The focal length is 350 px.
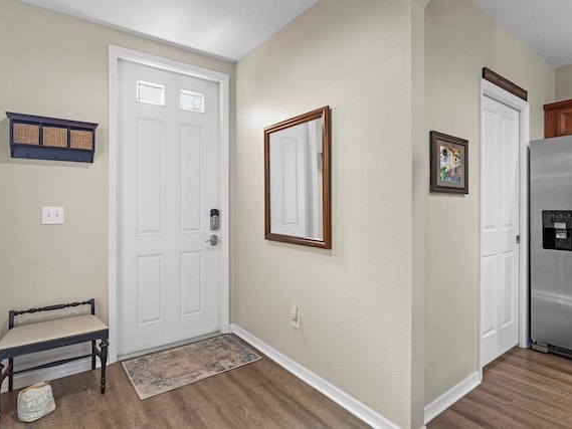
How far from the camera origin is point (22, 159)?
7.93 ft

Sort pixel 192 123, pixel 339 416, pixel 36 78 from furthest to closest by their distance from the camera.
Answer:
pixel 192 123
pixel 36 78
pixel 339 416

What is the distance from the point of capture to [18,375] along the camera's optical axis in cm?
239

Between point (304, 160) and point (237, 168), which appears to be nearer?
point (304, 160)

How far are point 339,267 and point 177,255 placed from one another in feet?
5.25

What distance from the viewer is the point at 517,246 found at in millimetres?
2964

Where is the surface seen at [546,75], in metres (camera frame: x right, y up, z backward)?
(2.54, 1.35, -3.31)

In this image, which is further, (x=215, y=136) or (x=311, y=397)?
(x=215, y=136)

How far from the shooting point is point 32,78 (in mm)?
2459

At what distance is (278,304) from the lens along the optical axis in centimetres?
280

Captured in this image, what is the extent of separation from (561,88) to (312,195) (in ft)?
9.99

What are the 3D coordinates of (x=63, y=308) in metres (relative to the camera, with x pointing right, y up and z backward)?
(-1.62, -0.69, -2.58)

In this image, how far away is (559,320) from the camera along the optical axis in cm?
283

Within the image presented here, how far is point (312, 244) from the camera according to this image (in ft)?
7.87

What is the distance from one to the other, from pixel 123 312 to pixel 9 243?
0.94m

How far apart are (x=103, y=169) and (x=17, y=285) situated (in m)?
0.98

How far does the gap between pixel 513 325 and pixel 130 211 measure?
342cm

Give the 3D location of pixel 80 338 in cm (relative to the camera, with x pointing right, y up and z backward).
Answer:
(-130, -79, -224)

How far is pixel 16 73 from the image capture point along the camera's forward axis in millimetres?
2406

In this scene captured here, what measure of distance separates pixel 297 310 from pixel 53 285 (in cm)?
177

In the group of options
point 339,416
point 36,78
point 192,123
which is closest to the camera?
point 339,416

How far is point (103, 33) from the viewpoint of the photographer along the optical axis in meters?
2.70

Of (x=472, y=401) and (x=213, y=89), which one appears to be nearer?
(x=472, y=401)
